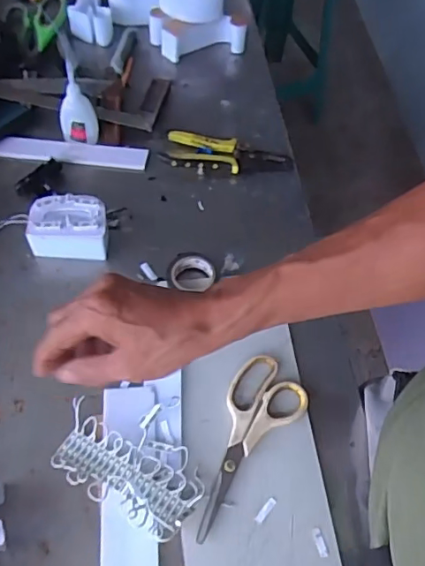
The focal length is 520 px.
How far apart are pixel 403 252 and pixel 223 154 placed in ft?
1.28

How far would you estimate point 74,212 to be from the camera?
1.924 feet

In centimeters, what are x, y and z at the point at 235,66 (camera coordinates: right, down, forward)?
(3.4, -32.3, 81.5)

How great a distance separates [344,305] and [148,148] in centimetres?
41.2

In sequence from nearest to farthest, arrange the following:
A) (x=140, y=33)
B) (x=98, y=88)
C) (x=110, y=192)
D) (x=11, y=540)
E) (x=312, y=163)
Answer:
1. (x=11, y=540)
2. (x=110, y=192)
3. (x=98, y=88)
4. (x=140, y=33)
5. (x=312, y=163)

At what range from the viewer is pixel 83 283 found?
0.59 meters

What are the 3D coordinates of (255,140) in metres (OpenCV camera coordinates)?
(0.058, -0.189, 0.719)

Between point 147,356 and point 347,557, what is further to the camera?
point 347,557

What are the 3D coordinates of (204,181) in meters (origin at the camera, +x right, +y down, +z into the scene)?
(-0.010, -0.129, 0.685)

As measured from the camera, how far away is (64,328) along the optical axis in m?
0.37

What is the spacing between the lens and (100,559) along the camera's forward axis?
1.427ft

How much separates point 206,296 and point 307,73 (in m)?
1.71

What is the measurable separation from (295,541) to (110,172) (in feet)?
1.58

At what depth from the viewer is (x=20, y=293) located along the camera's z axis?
0.58 meters

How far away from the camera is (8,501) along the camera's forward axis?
46.7 cm

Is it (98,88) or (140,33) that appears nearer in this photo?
(98,88)

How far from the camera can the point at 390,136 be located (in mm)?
1898

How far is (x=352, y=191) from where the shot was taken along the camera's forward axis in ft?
5.74

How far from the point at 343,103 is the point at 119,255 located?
1.58 m

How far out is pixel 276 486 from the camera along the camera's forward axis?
0.48 metres

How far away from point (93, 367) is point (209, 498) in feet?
0.61

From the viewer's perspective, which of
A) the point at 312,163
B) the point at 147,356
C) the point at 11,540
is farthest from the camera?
the point at 312,163

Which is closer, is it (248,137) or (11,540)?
(11,540)
